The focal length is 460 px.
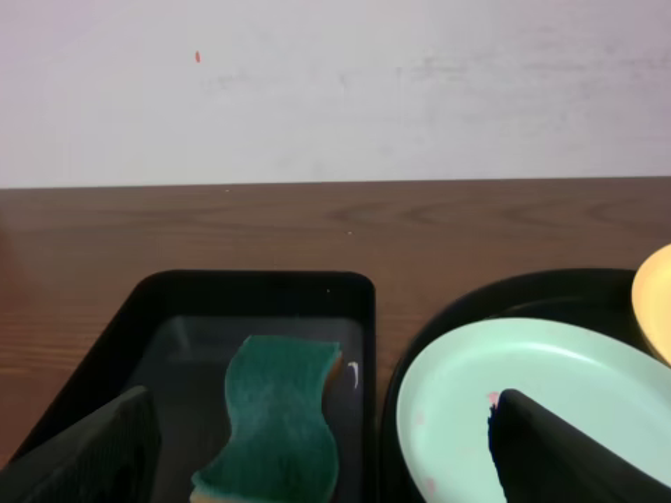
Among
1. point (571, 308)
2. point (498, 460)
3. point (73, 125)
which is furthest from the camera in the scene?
point (73, 125)

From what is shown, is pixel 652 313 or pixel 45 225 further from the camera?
pixel 45 225

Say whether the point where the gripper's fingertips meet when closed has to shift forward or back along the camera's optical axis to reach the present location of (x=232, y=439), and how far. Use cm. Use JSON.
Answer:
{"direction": "forward", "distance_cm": 15.4}

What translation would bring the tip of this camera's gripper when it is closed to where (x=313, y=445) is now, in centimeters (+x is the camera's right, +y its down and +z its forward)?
(-0.8, 7.0, 14.7)

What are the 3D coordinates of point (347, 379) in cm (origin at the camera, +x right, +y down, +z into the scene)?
(0.8, 8.9, 31.7)

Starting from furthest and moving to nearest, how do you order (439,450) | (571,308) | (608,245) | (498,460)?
(608,245) > (571,308) > (439,450) > (498,460)

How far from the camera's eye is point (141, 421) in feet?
0.296

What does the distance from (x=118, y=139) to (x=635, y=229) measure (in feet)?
2.050

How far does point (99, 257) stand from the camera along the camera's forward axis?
1.555ft

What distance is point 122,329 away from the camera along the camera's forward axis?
12.86 inches

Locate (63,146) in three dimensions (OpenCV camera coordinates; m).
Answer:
(-0.369, -0.143, 0.603)

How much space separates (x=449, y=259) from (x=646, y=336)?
0.176m

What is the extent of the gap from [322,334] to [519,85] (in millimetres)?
395

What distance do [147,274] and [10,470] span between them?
41.0 centimetres

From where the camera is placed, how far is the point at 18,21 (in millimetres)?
521

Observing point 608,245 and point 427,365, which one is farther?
point 608,245

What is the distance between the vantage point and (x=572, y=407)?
0.287 meters

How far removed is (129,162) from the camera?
0.610 m

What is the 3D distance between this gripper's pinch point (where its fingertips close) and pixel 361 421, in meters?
0.206

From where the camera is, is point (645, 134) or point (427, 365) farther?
point (645, 134)

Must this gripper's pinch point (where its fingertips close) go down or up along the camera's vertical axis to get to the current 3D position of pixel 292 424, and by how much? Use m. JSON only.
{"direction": "down", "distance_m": 0.063}

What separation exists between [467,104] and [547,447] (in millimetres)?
539

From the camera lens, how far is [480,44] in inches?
20.36

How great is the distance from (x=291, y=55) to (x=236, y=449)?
0.433 meters

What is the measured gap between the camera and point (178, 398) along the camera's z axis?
0.308 meters

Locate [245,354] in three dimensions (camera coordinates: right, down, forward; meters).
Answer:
(-0.060, 0.069, 0.301)

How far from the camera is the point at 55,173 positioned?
0.628m
